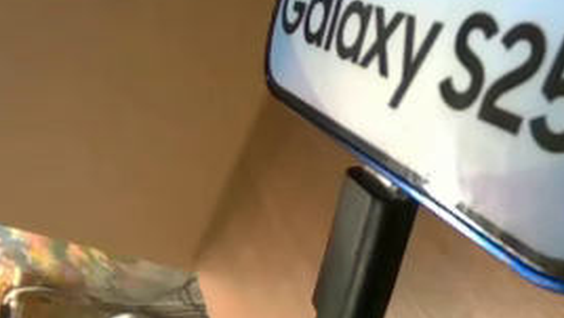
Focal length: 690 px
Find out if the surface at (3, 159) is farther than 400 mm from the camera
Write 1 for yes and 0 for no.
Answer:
1
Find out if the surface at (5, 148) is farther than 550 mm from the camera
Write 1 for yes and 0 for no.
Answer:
1
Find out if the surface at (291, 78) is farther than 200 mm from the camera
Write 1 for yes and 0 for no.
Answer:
0
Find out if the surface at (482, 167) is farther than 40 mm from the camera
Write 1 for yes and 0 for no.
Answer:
1
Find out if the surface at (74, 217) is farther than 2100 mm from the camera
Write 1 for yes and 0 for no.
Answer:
0
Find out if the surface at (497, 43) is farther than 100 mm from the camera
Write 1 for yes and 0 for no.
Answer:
0
